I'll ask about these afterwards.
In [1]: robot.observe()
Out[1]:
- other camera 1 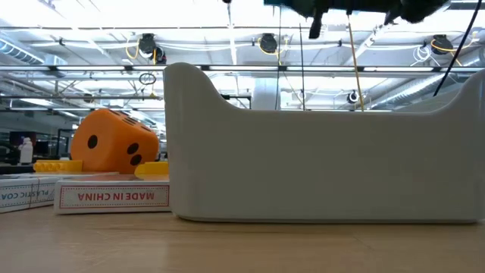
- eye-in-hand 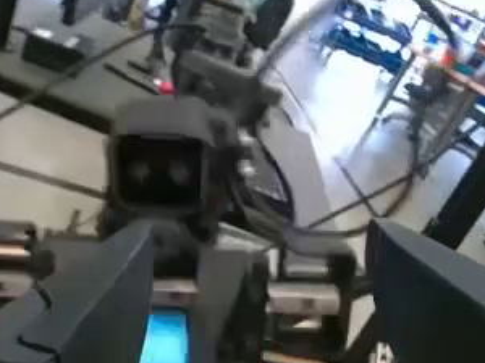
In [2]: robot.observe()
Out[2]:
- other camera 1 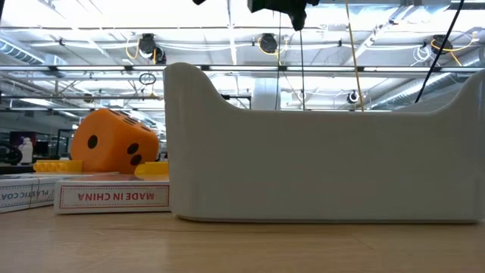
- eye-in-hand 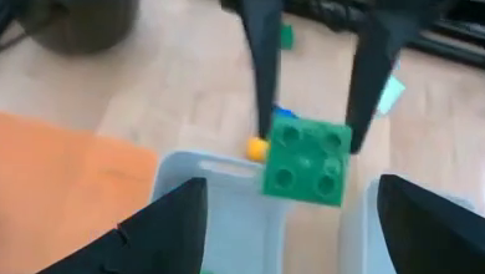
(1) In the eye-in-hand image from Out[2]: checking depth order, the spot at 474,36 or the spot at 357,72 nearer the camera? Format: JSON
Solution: {"value": "spot at 357,72"}
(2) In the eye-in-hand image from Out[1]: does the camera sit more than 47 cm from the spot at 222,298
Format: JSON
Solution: {"value": false}
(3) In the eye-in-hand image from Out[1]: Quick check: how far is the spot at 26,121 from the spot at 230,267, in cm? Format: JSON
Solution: {"value_cm": 279.1}
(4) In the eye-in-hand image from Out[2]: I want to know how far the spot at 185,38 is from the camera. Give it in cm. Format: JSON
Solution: {"value_cm": 56.8}
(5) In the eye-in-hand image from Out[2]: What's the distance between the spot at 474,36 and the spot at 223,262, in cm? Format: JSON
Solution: {"value_cm": 55.5}
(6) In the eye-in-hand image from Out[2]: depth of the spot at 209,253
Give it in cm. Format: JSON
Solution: {"value_cm": 44.2}
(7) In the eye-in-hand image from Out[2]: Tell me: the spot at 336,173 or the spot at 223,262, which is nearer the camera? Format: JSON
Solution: {"value": "spot at 336,173"}
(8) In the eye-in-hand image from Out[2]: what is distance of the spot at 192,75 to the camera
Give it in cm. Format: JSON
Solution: {"value_cm": 54.2}
